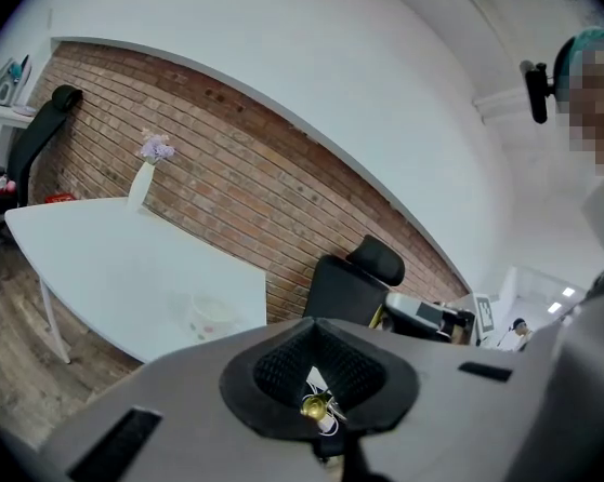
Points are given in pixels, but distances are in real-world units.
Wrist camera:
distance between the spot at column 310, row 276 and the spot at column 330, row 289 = 6.2 inches
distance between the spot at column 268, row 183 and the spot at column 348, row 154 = 15.4 inches
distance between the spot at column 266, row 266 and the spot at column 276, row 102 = 30.1 inches
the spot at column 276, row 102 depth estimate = 21.4 inches
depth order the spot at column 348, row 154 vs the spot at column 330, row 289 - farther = the spot at column 330, row 289
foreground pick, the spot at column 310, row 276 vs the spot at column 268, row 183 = the spot at column 268, row 183
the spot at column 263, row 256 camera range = 32.7 inches
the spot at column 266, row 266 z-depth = 33.3 inches
